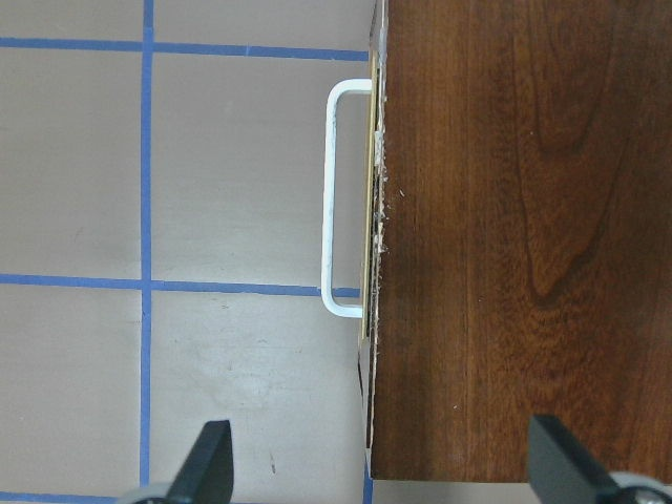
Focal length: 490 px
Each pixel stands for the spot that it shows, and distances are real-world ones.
Give me the direct distance from point (43,308) to point (454,80). They're about 18.4 inches apart.
Point (202,263) closer than 47 inches to the lens? yes
Which one is closer to the lens, point (505,428) or point (322,194), in this image? Point (505,428) is closer.
What is the distance between the camera and point (390,209)? Somewhere near 11.4 inches.
Find the distance between point (468,147) and the camera. Close to 11.3 inches.
Let me know the depth of point (43,308). It's about 20.1 inches away.
Point (454,80) is less than 8.7 inches from camera, true? no
